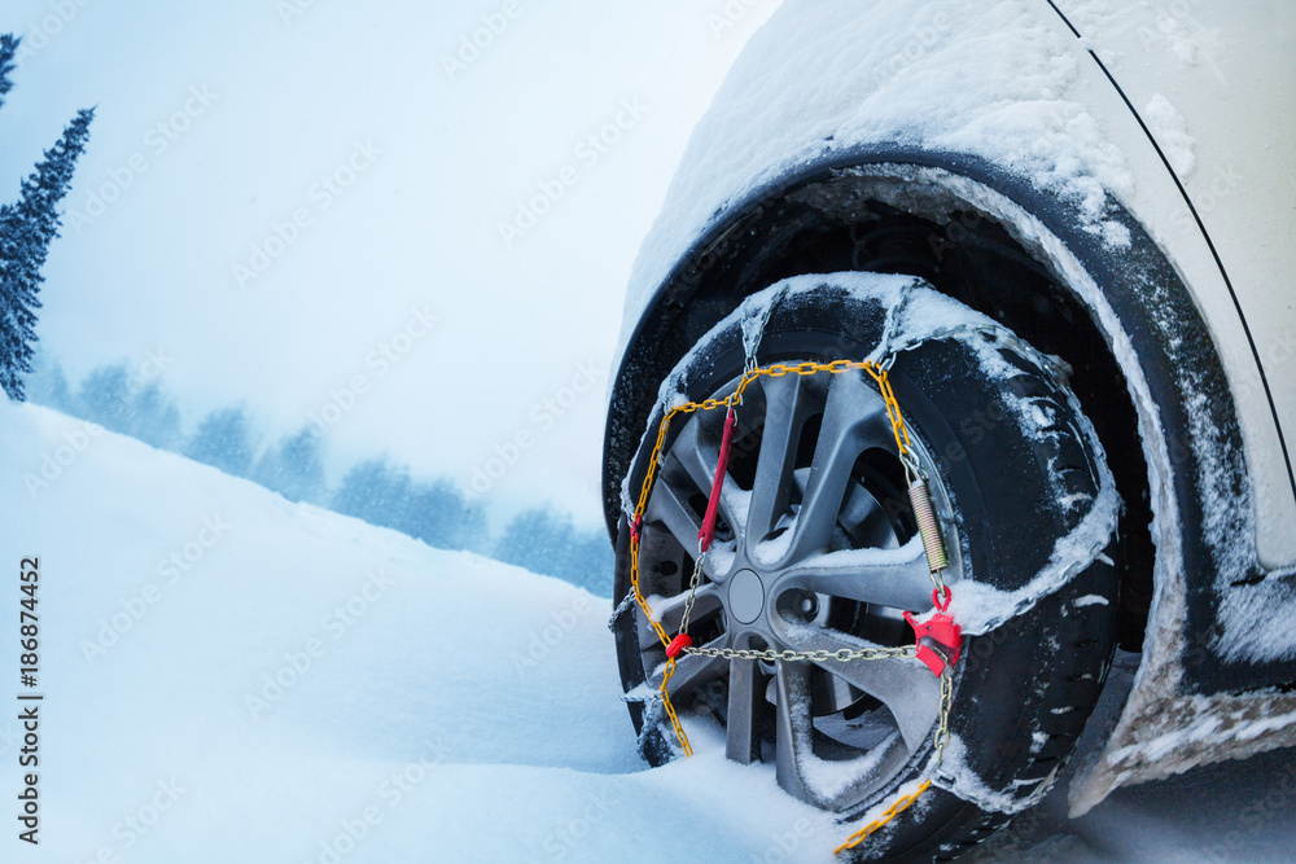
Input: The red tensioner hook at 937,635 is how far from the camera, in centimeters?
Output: 82.7 centimeters
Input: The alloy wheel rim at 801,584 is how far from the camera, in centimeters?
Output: 97.4 centimeters
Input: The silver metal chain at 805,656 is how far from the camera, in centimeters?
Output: 95.4 centimeters
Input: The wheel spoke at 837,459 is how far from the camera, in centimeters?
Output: 95.4 centimeters
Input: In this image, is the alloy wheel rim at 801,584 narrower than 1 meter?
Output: yes
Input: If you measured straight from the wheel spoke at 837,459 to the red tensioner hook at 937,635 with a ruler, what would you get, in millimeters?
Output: 210 millimeters
